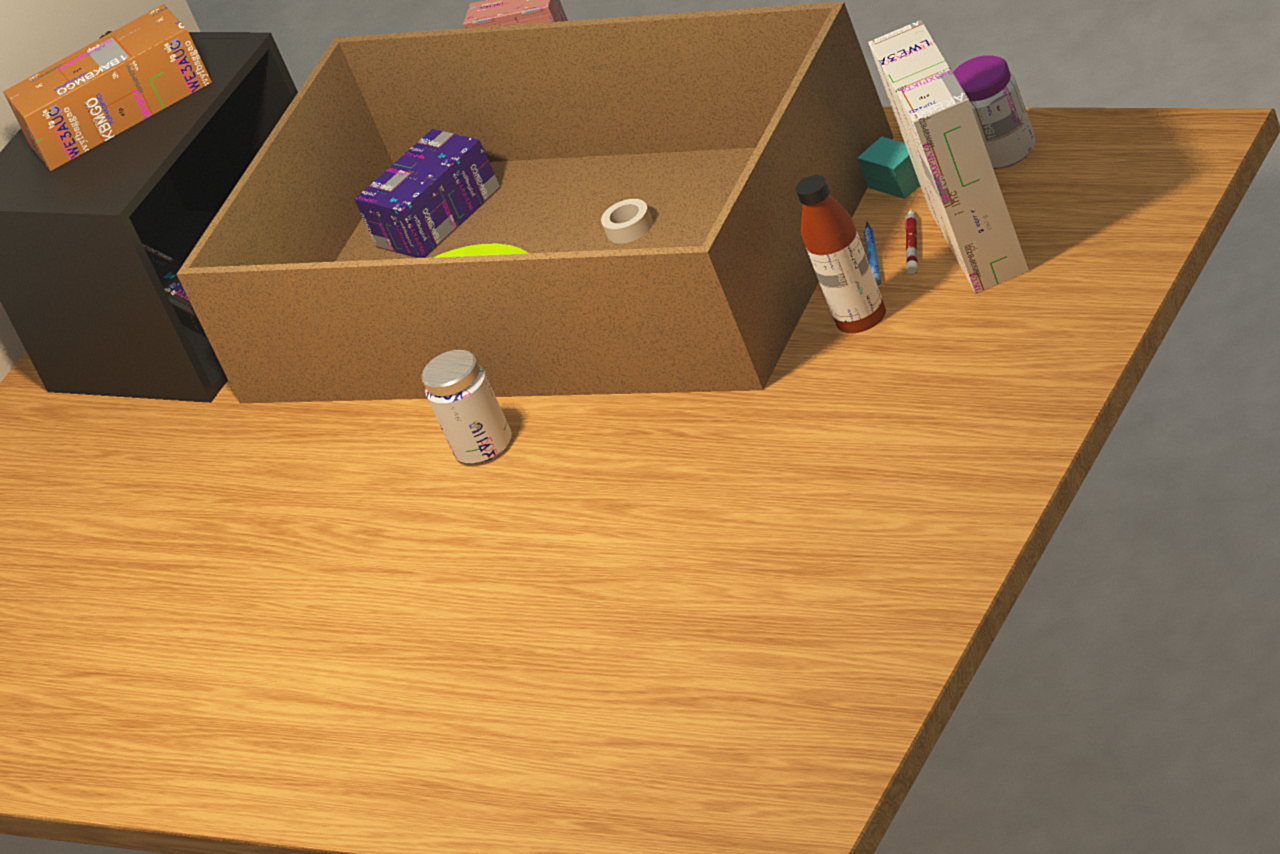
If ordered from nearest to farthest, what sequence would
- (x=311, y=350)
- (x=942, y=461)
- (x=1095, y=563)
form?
(x=942, y=461) → (x=311, y=350) → (x=1095, y=563)

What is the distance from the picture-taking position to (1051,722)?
4.79 metres

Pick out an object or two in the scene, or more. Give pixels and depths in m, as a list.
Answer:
- pen (911, 243): 4.438 m

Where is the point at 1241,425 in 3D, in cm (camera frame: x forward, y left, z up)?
(507.9, -67.5, 0.2)

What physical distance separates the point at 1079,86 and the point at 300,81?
1231mm

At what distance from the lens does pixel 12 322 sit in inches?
185.72

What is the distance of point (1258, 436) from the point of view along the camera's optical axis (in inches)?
198.98

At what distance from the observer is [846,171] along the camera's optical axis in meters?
4.52

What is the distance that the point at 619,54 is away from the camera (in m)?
4.66

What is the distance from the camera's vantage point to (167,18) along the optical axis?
4651 millimetres

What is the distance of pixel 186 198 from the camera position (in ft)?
16.18

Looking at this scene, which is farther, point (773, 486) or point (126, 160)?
point (126, 160)

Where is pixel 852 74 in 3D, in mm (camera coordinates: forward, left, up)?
(4534, -213, 353)

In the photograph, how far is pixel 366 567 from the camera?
4.34m

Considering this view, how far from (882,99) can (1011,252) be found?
5.033ft

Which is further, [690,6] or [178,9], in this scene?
[690,6]

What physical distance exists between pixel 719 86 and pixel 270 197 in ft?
1.56

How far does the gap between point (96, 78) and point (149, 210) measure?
317mm
